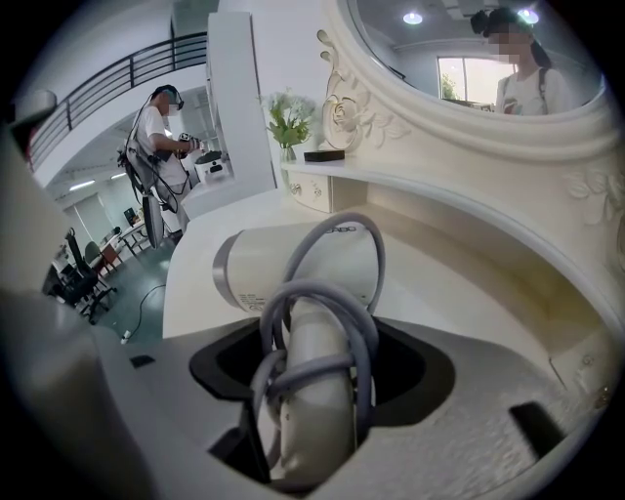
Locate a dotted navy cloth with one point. I'd need a view that shows the dotted navy cloth, and this one doesn't.
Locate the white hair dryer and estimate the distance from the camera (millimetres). (293, 264), 90 mm
